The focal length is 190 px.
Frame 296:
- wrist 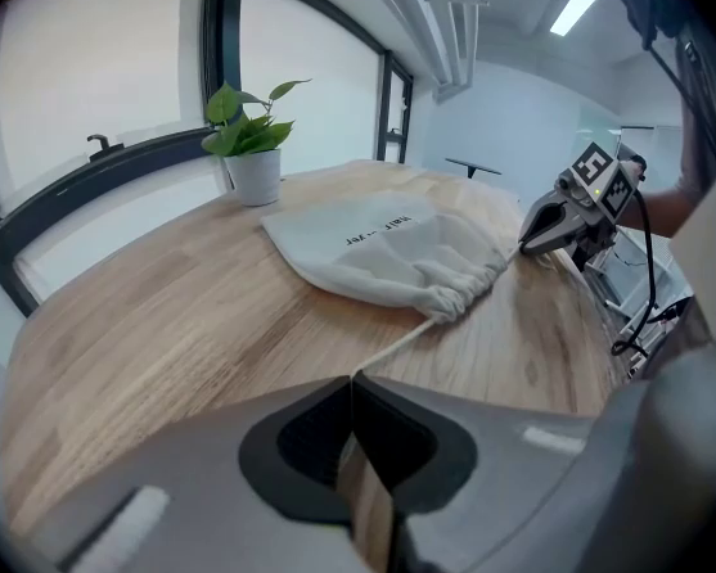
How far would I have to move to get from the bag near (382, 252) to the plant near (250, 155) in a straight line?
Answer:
10.5 in
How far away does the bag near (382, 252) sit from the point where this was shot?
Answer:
7.2 in
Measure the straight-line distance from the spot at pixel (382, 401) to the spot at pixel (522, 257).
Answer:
12.3 in
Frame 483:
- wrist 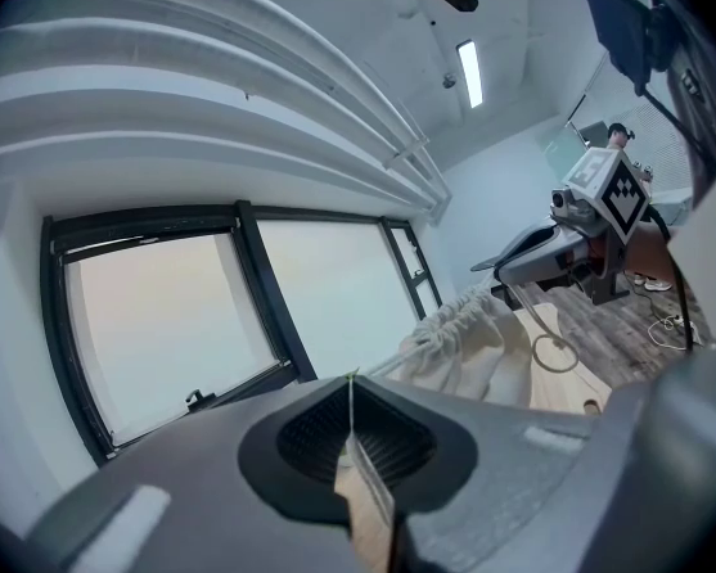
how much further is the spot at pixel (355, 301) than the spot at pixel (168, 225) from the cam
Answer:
33.2 in
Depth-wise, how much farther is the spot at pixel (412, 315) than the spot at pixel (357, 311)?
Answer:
27.1 in
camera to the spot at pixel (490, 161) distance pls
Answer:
99.6 in
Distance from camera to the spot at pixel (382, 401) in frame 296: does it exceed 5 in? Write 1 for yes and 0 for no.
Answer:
0
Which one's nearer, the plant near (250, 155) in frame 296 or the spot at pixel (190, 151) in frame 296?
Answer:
the plant near (250, 155) in frame 296
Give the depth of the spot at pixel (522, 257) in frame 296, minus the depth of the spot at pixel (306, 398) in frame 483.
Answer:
6.7 in
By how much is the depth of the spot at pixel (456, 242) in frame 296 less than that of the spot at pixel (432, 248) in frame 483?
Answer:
99.8 in
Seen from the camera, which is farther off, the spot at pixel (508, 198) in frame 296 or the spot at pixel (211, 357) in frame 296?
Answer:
the spot at pixel (508, 198) in frame 296
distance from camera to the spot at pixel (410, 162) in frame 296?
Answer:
92.6 in
